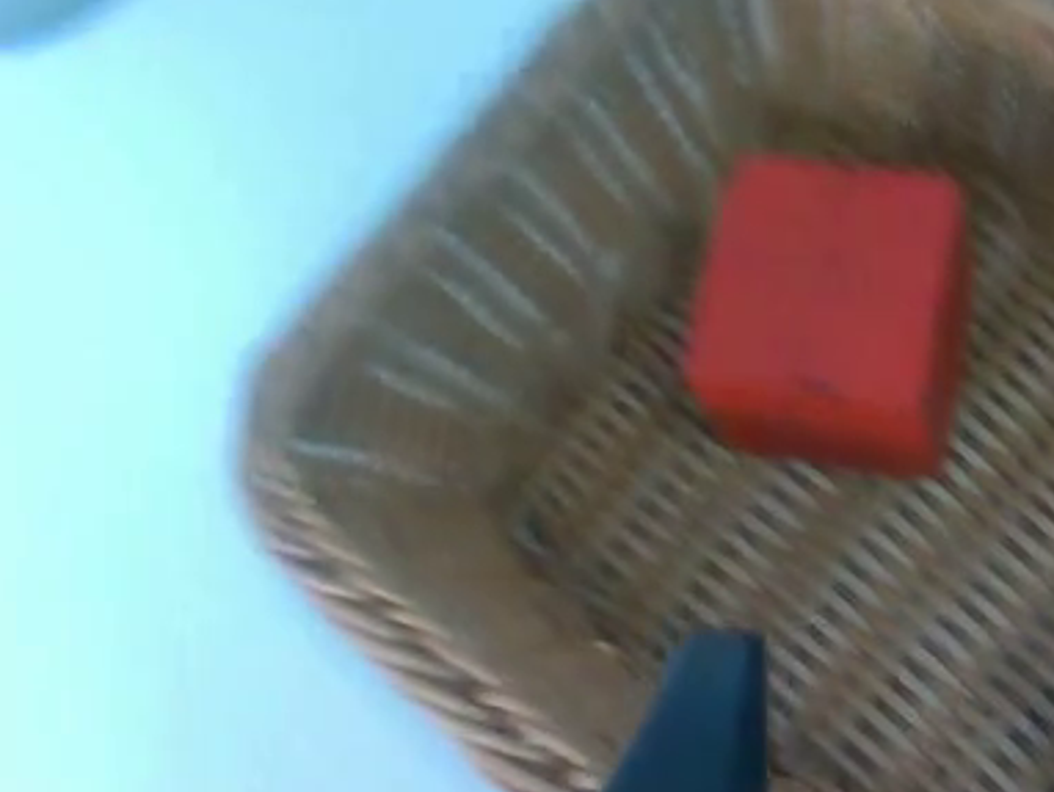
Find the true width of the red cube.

0.056 m

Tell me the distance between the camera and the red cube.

0.337 m

